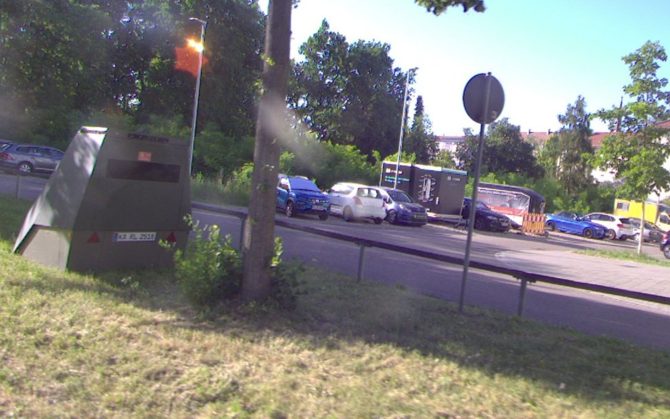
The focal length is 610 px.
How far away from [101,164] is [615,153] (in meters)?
18.5

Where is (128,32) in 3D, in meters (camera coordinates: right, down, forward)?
(-24.18, -20.25, 76.69)

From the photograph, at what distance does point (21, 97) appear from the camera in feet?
208

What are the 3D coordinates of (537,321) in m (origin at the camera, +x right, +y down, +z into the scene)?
(2.54, 1.36, 7.34)

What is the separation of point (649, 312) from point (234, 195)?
1980cm

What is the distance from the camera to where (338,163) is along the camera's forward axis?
42364mm

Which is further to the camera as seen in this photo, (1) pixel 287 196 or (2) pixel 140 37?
(2) pixel 140 37

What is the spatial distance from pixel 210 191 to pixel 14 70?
46543 mm

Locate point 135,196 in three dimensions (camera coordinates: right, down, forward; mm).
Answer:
(-2354, -151, 7756)

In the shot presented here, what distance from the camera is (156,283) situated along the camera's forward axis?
749 cm

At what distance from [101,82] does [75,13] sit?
1219cm

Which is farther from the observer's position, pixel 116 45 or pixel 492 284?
pixel 116 45

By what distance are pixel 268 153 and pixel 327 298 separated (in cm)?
198

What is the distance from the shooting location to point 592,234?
3458 centimetres

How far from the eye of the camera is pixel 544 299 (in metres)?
9.98

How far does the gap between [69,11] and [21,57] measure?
634cm

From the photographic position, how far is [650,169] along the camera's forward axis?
18.9 meters

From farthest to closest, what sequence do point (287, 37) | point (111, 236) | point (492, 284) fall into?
point (492, 284), point (111, 236), point (287, 37)

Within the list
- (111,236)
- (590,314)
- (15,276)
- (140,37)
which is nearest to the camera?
(15,276)

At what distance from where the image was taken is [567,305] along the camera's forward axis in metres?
9.61

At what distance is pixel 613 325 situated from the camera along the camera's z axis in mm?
8112

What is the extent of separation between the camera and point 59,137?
4637 centimetres

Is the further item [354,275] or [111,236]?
[354,275]
